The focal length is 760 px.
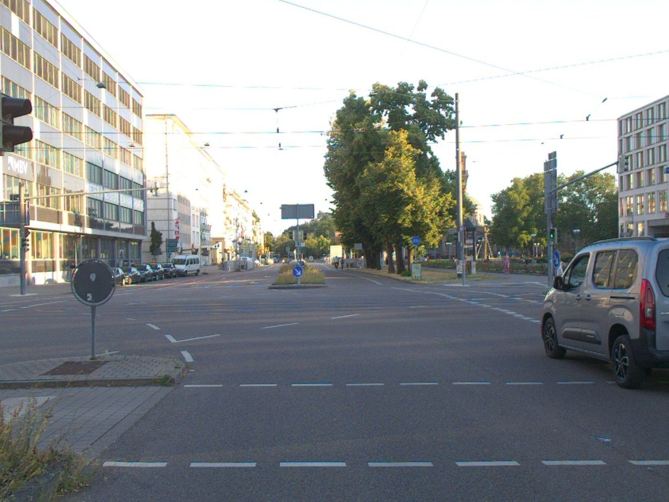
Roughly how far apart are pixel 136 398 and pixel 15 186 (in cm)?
5159

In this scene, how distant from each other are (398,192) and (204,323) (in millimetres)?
41230

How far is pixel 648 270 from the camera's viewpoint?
9448mm

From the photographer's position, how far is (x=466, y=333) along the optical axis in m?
15.9

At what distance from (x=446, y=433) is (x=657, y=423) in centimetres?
219

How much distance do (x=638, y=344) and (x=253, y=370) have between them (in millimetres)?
5161

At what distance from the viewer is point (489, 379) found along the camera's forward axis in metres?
10.3

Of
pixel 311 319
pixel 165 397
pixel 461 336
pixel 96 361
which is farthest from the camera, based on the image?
pixel 311 319

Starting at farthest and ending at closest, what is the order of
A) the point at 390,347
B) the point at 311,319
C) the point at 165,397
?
1. the point at 311,319
2. the point at 390,347
3. the point at 165,397

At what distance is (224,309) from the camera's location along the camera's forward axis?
941 inches

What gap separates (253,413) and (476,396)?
2.68 metres

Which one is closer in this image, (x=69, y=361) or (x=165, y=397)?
(x=165, y=397)

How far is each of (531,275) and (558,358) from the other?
134 ft

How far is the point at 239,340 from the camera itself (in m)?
14.9

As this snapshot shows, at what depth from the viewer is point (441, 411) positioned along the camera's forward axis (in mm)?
8127

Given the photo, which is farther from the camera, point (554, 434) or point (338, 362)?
point (338, 362)

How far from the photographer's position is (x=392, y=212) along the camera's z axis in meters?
62.2

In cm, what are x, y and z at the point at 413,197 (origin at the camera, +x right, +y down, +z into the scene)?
(583, -377, 5677)

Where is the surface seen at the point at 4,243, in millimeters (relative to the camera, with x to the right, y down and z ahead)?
(-23753, -546, 54506)

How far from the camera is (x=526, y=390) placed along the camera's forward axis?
9.45m

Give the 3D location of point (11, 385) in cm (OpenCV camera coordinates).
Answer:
(-408, 161, 954)

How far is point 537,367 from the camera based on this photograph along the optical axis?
448 inches

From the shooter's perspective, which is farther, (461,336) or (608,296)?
(461,336)
